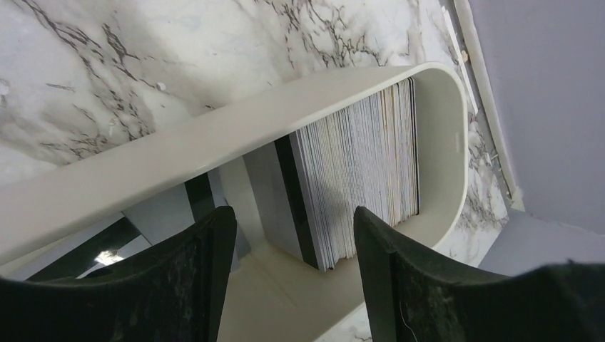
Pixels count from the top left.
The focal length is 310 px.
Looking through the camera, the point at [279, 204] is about 0.172 metres away.
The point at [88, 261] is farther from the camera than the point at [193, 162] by 0.054 metres.
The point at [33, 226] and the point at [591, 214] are 0.500 metres apart.
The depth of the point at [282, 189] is 0.162 metres.
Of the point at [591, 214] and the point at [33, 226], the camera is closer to the point at [33, 226].
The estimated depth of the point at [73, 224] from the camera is 0.078 metres.
